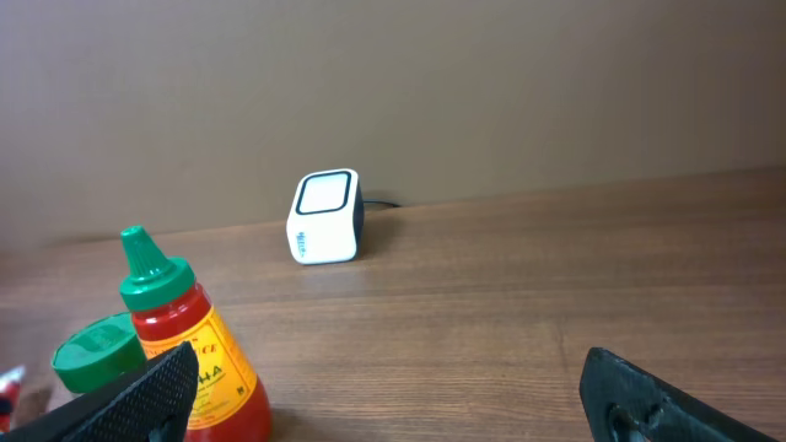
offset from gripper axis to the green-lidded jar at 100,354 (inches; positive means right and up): (-9, -6)
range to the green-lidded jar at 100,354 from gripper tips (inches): 12
